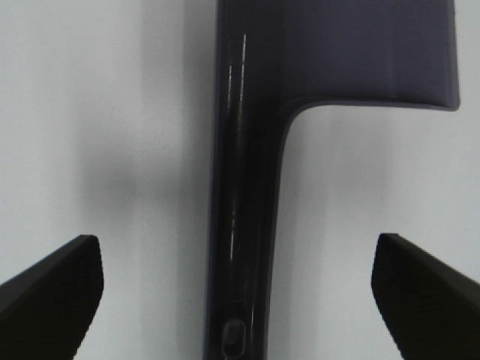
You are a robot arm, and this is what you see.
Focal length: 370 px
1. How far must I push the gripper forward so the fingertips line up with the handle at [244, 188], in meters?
Approx. 0.06 m.
